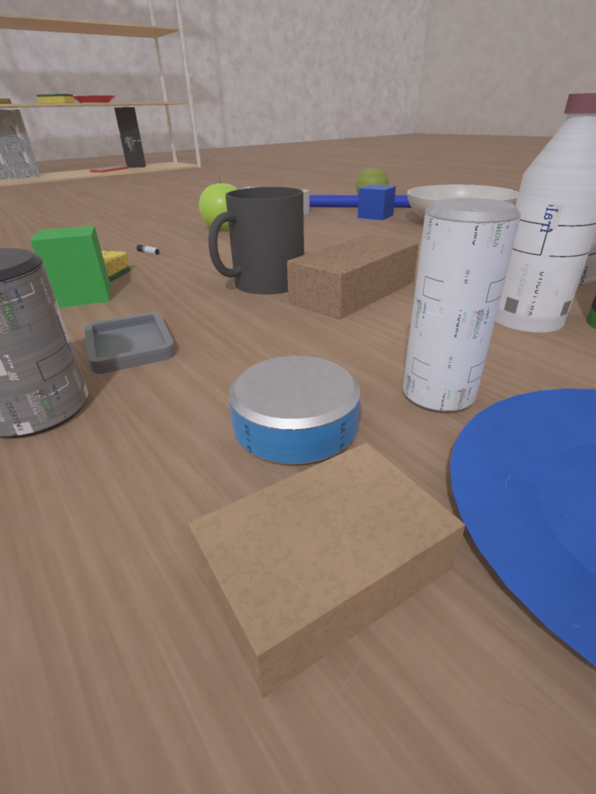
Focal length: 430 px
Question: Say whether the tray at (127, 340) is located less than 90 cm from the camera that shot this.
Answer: yep

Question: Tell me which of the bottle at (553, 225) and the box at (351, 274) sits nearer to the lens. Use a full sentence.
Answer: Between the bottle at (553, 225) and the box at (351, 274), the one more in the foreground is the bottle.

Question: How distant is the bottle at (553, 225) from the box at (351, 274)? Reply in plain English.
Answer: Straight-line distance, the box at (351, 274) to the bottle at (553, 225): 17.8 cm.

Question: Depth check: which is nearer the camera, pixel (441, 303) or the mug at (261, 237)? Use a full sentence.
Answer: Depth-wise, of pixel (441, 303) and the mug at (261, 237), the nearer is pixel (441, 303).

